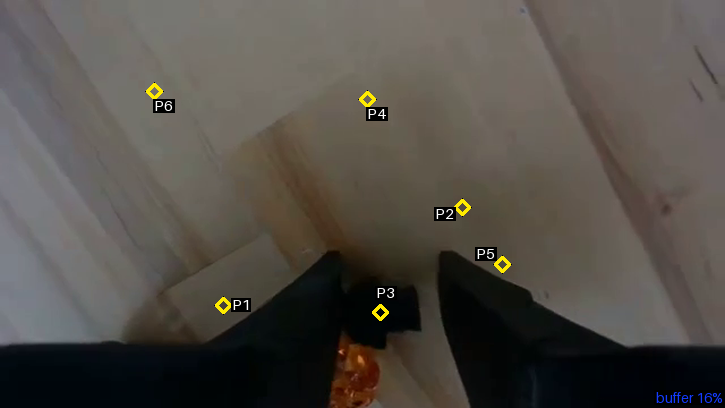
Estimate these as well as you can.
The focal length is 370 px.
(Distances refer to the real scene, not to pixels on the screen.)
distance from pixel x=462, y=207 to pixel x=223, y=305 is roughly 0.08 m
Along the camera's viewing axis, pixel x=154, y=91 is 0.11 m out.
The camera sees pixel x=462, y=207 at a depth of 0.10 m.
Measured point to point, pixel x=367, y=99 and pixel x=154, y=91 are 0.06 m apart.
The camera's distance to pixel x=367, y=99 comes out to 0.10 m.
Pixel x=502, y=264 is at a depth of 0.11 m.
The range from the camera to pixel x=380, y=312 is 0.10 m.
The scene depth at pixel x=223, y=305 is 0.12 m.
